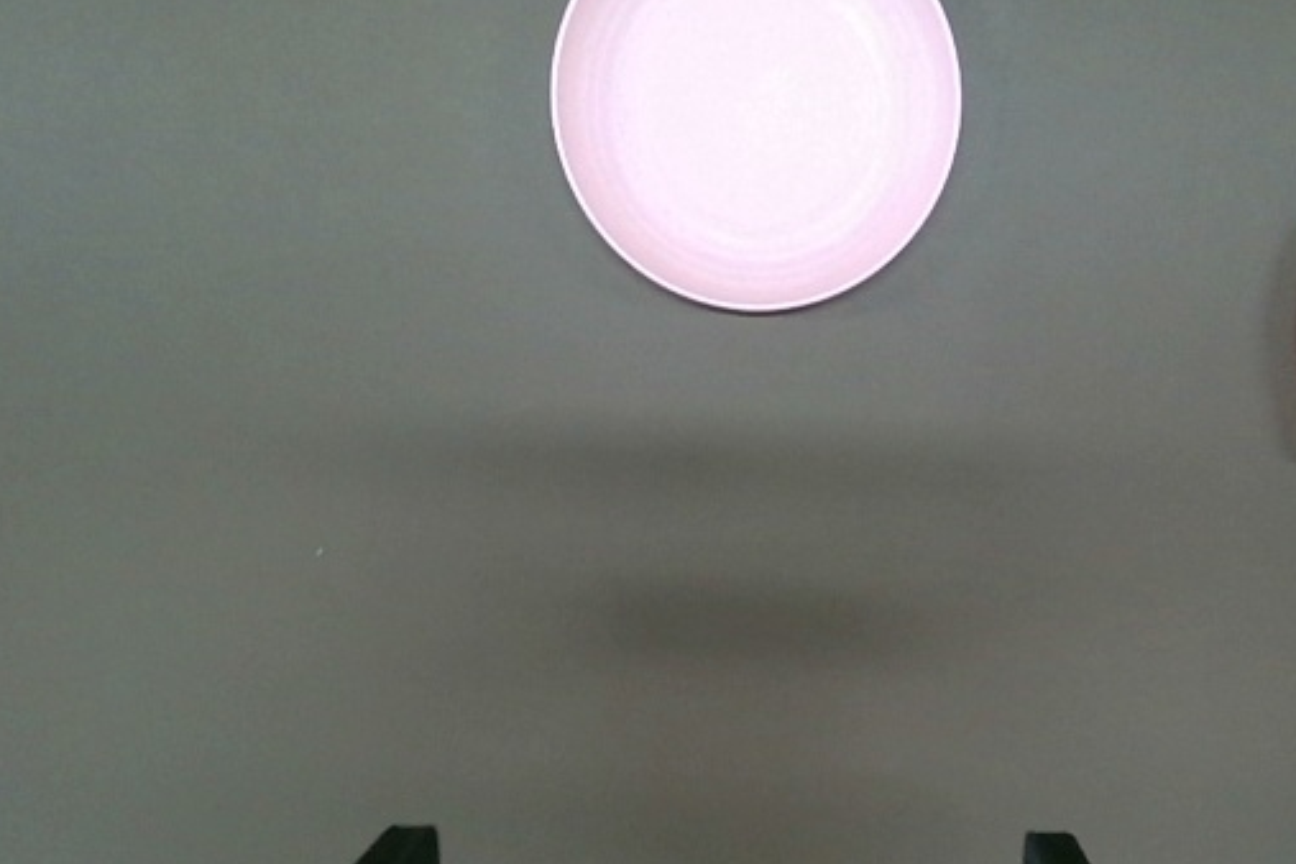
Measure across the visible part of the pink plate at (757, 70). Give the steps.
Real size ≈ 19.5 cm
Opposite edges: (553, 95), (959, 95)
Size in the image = 959 − 553 = 406 px
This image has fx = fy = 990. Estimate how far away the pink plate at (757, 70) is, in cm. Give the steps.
Depth = focal length × real size ÷ size in the image = 990 × 19.5 ÷ 406 = 47.5 cm
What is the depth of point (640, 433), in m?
0.53
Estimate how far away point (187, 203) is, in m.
0.50
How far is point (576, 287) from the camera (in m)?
0.51
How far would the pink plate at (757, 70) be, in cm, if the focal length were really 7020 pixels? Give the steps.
Depth = focal length × real size ÷ size in the image = 7020 × 19.5 ÷ 406 = 337.2 cm
